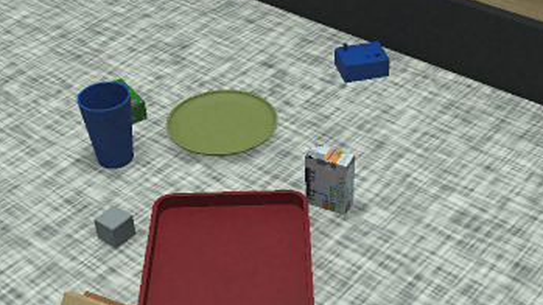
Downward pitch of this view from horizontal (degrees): 37
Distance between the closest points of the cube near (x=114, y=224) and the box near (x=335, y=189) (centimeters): 20.9
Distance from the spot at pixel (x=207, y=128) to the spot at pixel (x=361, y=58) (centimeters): 25.6
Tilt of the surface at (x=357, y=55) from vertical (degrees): 89
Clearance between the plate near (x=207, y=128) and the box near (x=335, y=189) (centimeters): 11.2
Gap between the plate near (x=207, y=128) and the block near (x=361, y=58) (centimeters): 12.6
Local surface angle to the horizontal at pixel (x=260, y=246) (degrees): 0
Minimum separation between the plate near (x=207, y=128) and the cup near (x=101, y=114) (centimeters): 5.2
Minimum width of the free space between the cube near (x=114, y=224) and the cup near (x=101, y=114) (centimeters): 10.6
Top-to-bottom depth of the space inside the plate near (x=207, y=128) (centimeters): 0.9
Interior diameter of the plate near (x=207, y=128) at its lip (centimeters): 14.7
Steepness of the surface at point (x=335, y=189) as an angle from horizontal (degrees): 90
